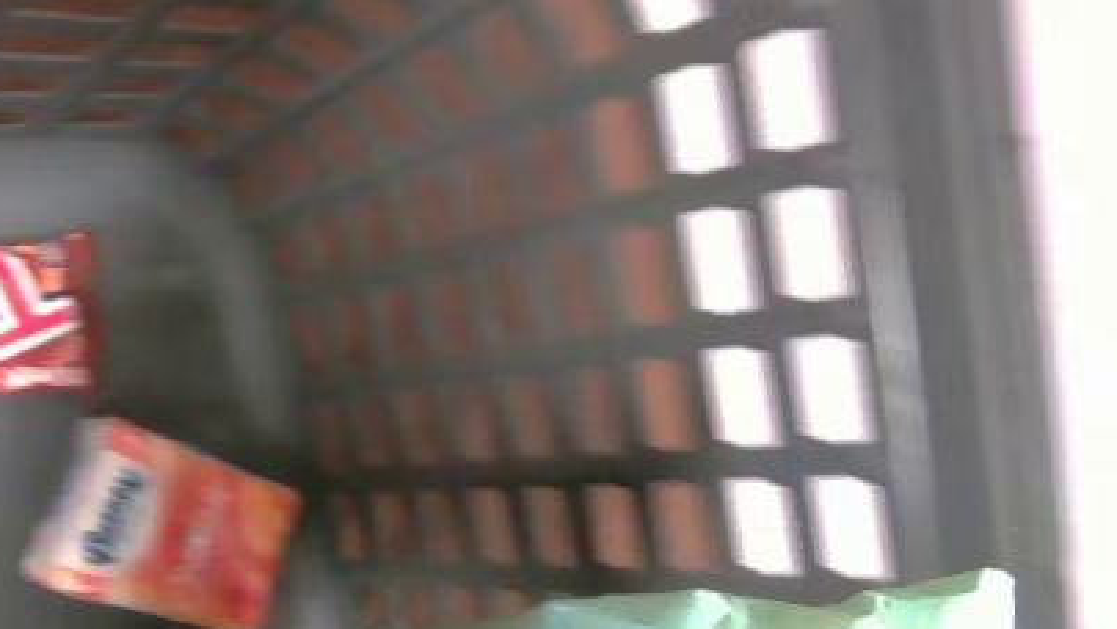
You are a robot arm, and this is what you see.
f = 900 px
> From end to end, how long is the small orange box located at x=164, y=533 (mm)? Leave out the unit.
73
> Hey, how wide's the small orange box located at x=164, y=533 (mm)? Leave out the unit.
52
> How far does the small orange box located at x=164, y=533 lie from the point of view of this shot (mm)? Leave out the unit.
279
